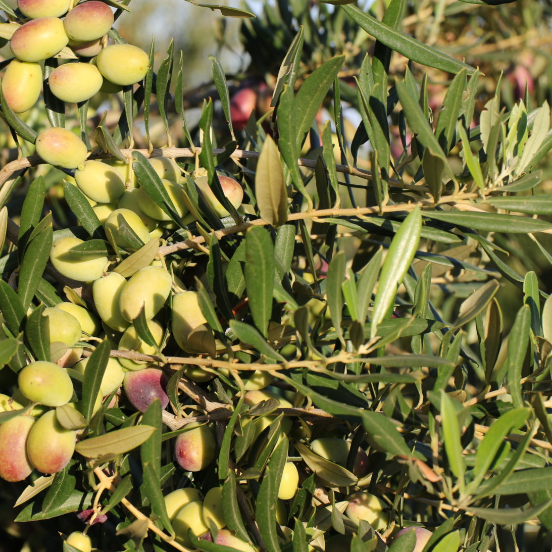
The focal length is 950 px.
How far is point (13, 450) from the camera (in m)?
0.33
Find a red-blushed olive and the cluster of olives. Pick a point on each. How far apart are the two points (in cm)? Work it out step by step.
Red-blushed olive: pixel (11, 448), depth ≈ 33.1 cm
Cluster of olives: pixel (40, 47), depth ≈ 37.6 cm
Offset in the image plane ≈ 14.9 cm
Depth offset = 37.6 - 33.1 = 4.5 cm
Distance = √(offset in the image plane² + depth offset²) = √(14.9² + 4.5²) = 15.6 cm
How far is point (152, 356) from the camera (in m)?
0.34
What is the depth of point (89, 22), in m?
0.38
